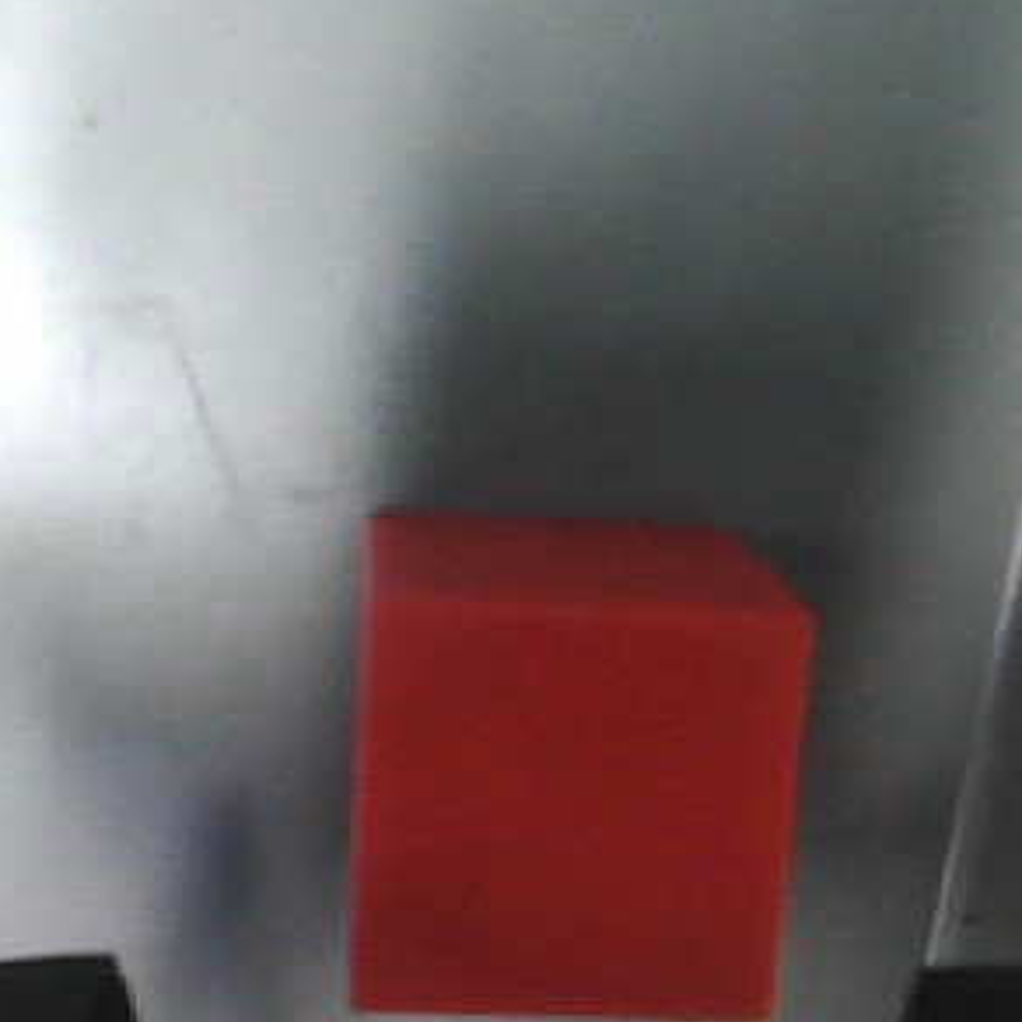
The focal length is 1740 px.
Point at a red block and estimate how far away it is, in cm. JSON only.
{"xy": [586, 687], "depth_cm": 13.1}
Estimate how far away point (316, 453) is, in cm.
15.6
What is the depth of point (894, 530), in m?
0.16
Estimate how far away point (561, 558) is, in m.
0.14
